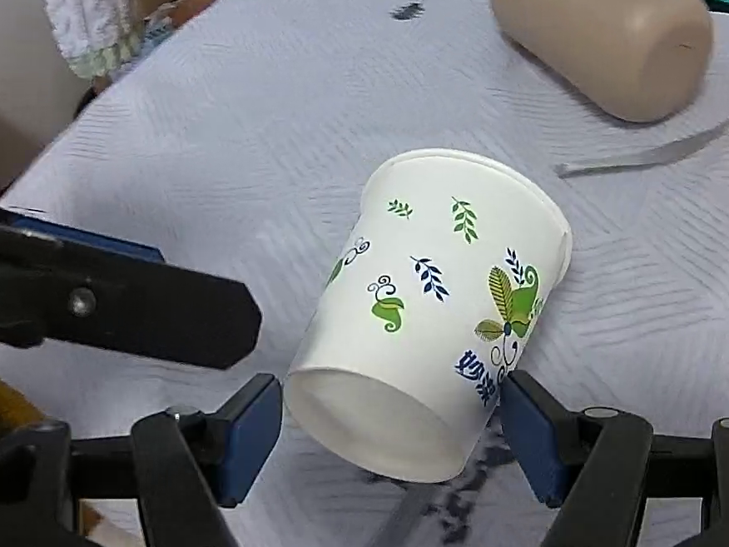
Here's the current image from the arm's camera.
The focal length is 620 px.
How much length does the white paper cup have?
A. 8.7 centimetres B. 6.0 centimetres
A
I'd like to know the width of the white paper cup.
A. 5.2 centimetres B. 8.5 centimetres
A
From the camera, how far is the white paper cup?
A. 105.4 centimetres B. 27.8 centimetres C. 14.2 centimetres D. 54.1 centimetres
C
